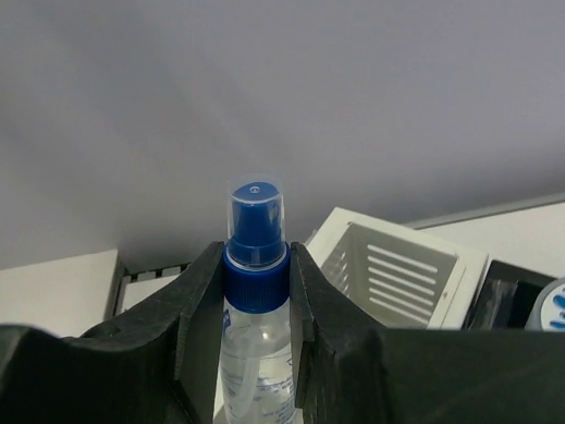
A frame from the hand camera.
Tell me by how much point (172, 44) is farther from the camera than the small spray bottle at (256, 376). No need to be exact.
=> 20 cm.
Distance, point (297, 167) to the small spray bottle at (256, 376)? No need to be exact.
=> 32 cm.
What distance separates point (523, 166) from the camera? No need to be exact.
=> 48 cm.
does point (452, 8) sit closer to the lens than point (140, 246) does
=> Yes.
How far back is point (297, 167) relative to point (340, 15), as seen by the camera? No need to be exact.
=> 10 cm.
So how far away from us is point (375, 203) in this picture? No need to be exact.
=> 49 cm.
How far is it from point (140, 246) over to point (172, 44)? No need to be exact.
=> 24 cm.
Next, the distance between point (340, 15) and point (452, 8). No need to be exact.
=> 10 cm.
